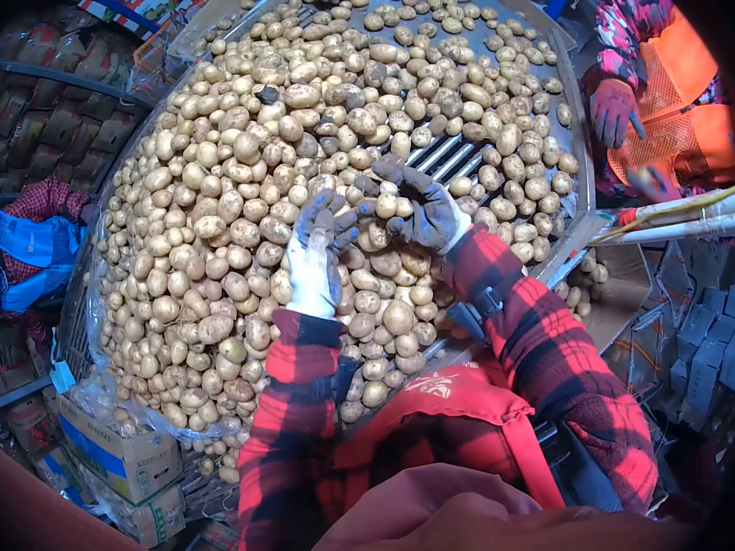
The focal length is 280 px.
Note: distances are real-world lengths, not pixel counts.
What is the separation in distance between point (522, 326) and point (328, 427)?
0.962 ft

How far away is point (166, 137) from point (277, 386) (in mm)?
473

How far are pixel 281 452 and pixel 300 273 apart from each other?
0.772 ft

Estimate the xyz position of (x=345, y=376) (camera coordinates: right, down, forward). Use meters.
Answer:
(-0.030, 0.147, 0.391)

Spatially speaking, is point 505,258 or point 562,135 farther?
point 562,135

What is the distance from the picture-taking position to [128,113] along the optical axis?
1.193m

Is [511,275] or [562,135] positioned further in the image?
[562,135]

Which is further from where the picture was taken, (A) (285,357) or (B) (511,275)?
(B) (511,275)

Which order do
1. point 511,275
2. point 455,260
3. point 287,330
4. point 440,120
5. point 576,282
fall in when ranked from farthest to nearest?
point 576,282, point 440,120, point 455,260, point 511,275, point 287,330

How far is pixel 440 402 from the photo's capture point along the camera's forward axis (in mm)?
245

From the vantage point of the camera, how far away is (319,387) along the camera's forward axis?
0.343m

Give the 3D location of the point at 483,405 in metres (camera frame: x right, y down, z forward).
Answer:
(0.115, 0.123, 0.236)

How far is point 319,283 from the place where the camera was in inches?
12.77

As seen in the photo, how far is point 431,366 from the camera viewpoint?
54.3cm

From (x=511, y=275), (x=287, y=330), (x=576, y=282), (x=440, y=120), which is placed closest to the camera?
(x=287, y=330)

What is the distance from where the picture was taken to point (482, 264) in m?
0.358

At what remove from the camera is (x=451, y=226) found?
14.93 inches

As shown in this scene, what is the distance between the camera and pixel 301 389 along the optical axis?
0.331 meters

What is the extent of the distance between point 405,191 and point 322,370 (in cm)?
26.8

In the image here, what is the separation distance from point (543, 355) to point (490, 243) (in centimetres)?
16.6

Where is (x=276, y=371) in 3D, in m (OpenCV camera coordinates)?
(-0.111, 0.119, 0.321)

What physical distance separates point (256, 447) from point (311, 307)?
0.208m

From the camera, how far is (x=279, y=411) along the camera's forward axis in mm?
310
